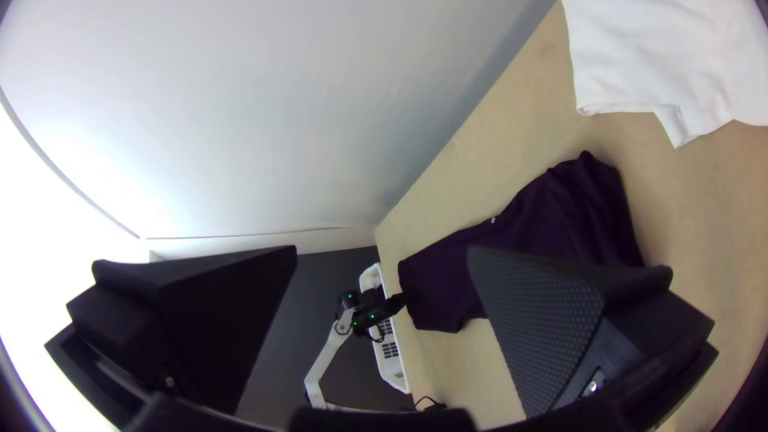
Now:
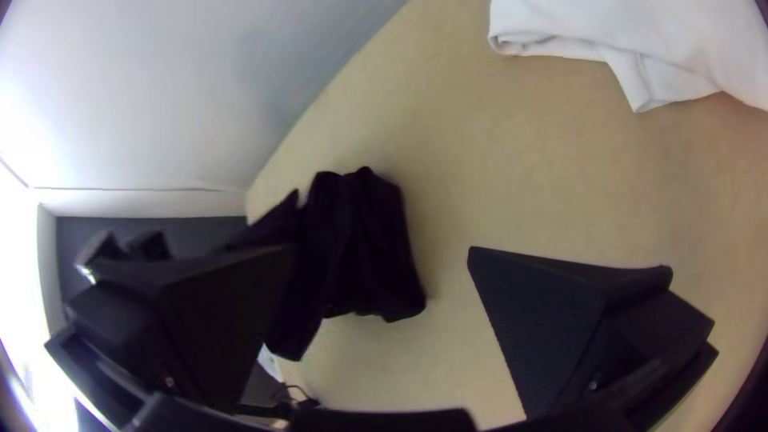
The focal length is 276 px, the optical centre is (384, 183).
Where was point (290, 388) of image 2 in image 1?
[421, 399]
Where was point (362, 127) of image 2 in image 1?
[489, 172]
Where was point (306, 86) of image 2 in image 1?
[423, 132]
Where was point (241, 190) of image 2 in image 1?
[367, 225]
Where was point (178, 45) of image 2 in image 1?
[306, 114]
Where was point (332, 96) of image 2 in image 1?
[456, 145]
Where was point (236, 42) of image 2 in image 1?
[360, 106]
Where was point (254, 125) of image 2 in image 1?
[378, 168]
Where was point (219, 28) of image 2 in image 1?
[343, 97]
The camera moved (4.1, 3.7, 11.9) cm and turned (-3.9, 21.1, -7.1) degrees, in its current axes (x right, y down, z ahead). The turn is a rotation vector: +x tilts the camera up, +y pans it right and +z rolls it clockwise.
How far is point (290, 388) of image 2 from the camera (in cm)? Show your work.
Same point in image 1: (421, 399)
Lens distortion: too large to triangulate
Depth ≈ 68.3 cm
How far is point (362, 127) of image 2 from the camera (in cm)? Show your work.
Same point in image 1: (489, 172)
Lens distortion: small
Without the rotation = (489, 172) rotated by (3.9, -21.1, 7.1) degrees = (385, 160)
Disparity in y = 160 - 127 = 33 px
Pixels from centre = 160 - 183 = -23 px
Depth = (focal length * move down - pixels from centre * move ahead) / disparity = (276 * 3.7 - (-23) * 11.9) / 33 = (1021.2 - (-273.7)) / 33 = 1294.9 / 33 = 39.2 cm
